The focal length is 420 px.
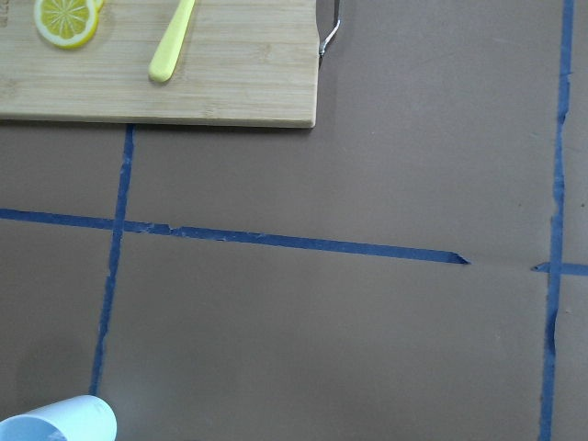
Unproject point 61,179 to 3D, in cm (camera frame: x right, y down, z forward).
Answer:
(-22.3, -3.8, 40.4)

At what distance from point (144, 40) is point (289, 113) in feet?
0.51

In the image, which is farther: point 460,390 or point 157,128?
point 157,128

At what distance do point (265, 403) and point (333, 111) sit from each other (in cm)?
27.2

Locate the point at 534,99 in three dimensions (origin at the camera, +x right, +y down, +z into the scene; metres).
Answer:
(0.219, -0.110, 0.389)

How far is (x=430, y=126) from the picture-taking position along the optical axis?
0.39 metres

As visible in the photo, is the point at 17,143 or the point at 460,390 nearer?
the point at 460,390

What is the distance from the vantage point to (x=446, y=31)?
40.0cm

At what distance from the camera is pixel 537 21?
1.300ft

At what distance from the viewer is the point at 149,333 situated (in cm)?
38.6

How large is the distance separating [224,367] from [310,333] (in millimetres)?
83

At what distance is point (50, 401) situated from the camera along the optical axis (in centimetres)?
38.4

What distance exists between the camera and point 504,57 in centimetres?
39.4

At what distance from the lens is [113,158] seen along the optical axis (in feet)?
1.32

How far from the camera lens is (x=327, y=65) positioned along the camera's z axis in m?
0.40

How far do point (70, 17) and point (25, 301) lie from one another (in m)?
0.27

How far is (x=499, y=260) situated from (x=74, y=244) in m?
0.39

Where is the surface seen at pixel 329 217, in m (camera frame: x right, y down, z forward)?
(0.031, -0.002, 0.388)

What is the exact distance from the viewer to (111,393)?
382 millimetres

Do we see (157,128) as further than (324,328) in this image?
Yes

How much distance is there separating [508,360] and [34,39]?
1.724ft
